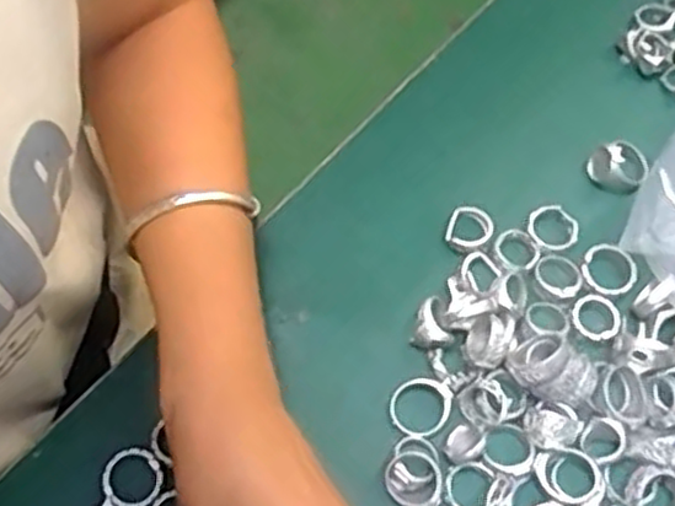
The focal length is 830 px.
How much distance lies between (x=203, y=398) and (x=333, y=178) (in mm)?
155

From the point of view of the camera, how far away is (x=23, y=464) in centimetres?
35.8

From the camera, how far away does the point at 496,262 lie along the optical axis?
40.6cm

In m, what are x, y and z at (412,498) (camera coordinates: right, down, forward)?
(0.032, 0.105, 0.356)

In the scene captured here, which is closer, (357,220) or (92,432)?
(92,432)

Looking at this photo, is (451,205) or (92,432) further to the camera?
(451,205)

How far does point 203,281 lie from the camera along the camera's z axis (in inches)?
12.95

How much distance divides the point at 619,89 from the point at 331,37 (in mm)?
946

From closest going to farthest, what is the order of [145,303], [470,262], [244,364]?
[244,364]
[470,262]
[145,303]

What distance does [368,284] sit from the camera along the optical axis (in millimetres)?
403

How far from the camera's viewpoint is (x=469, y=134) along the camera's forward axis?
44.0 centimetres

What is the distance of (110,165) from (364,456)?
17.2 centimetres

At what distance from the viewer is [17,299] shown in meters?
0.256

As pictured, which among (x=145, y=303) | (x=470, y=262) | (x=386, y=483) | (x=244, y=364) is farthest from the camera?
(x=145, y=303)

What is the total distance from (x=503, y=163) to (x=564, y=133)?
39mm

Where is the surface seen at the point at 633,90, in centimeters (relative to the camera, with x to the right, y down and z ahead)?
(16.3, -8.9, 46.2)

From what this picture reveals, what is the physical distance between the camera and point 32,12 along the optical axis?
239 mm

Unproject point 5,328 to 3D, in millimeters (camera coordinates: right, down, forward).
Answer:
(-107, 24, 263)

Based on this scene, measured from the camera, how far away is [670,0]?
475mm

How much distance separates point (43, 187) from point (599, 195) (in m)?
0.287

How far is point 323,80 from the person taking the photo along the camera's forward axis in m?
1.334

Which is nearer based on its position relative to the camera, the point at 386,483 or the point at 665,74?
the point at 386,483

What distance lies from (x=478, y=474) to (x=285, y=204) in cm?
15.7
